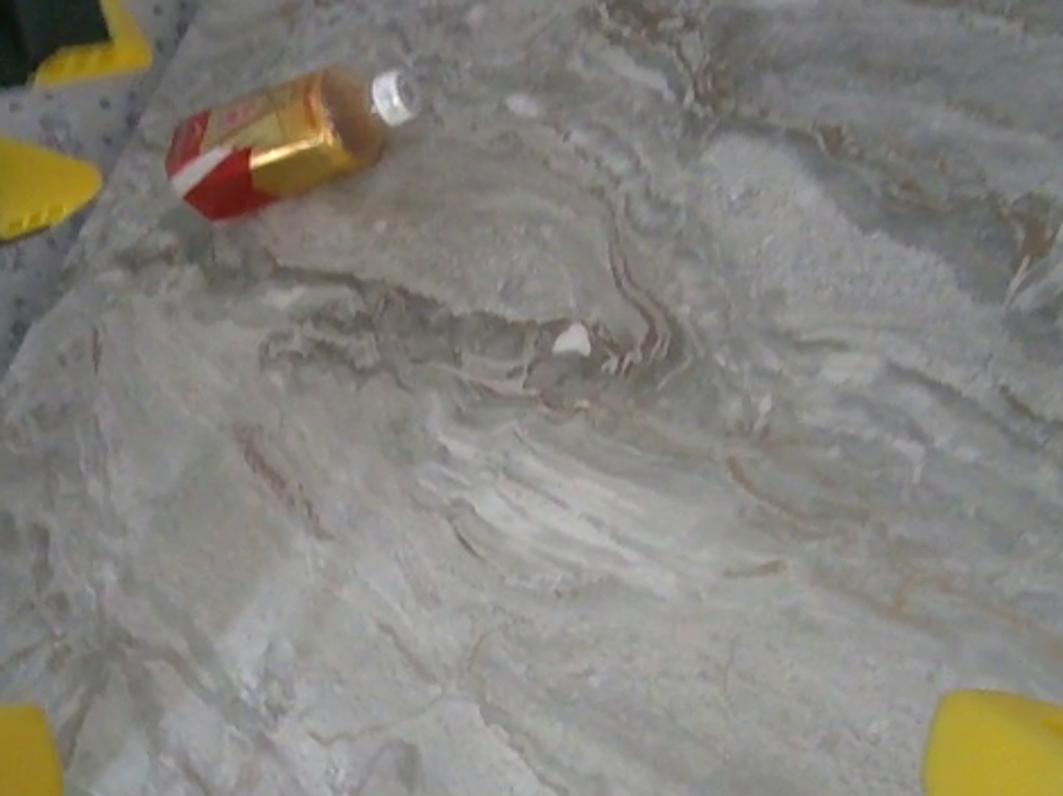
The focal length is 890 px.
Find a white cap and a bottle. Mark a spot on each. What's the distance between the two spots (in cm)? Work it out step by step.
White cap: pixel (392, 91), depth ≈ 53.2 cm
Bottle: pixel (261, 148), depth ≈ 56.3 cm
Gap in the image plane ≈ 9.0 cm
Depth gap = 56.3 - 53.2 = 3.1 cm
Total distance = sqrt(gap in the image plane^2 + depth gap^2) = sqrt(9.0^2 + 3.1^2) = 9.5 cm
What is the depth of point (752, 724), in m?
0.32
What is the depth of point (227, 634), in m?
0.47
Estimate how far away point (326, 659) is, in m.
0.43
